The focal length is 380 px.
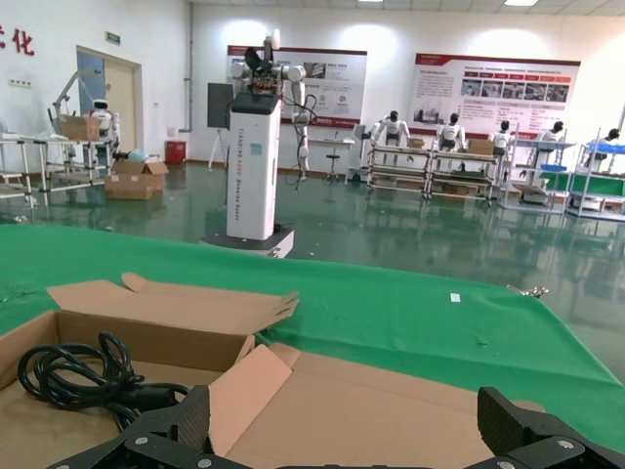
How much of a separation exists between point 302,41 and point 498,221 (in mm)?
4142

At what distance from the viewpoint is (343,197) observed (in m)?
5.39

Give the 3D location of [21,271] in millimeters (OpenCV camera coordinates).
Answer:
(-528, 62, 682)

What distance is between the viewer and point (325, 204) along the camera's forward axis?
4.94 m

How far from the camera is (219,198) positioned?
494.7 centimetres

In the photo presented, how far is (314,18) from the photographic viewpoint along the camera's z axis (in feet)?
19.98

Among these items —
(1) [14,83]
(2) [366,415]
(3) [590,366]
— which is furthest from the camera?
(1) [14,83]

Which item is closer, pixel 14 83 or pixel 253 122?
pixel 253 122

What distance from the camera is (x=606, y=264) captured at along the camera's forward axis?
11.406 ft

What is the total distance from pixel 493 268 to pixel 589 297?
69.6cm

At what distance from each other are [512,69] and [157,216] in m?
5.48

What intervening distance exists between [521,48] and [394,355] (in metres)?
6.69

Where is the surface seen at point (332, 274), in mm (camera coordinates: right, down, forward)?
(36, 74, 762)

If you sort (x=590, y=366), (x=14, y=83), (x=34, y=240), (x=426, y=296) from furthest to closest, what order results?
(x=14, y=83), (x=34, y=240), (x=426, y=296), (x=590, y=366)

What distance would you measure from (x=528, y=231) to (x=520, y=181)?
5.214ft

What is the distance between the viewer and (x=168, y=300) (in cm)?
59.1

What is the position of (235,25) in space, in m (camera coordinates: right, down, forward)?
(-1.318, -3.529, 6.355)

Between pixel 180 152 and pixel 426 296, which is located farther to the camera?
pixel 180 152

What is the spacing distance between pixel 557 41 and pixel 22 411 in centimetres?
717.3

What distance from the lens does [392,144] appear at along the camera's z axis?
5991mm

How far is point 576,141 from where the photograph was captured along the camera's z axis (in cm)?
571.8

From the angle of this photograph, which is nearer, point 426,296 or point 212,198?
point 426,296

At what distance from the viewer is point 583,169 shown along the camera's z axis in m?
5.07
